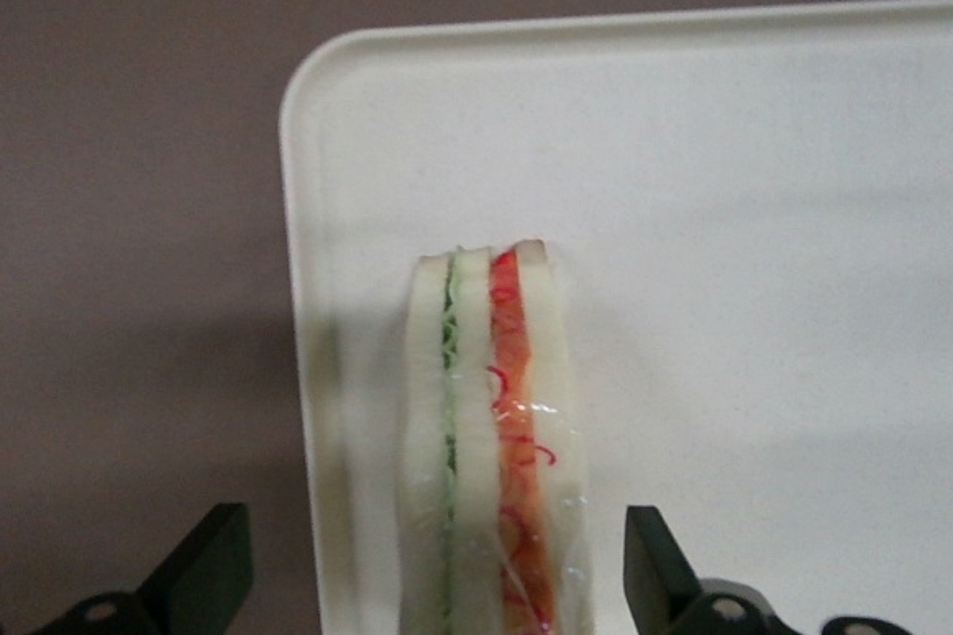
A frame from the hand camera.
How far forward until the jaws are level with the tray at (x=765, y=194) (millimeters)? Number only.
85
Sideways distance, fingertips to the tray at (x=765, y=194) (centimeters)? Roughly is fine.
right 11
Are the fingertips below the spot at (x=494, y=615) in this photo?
no
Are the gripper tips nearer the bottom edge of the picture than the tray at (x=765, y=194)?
yes
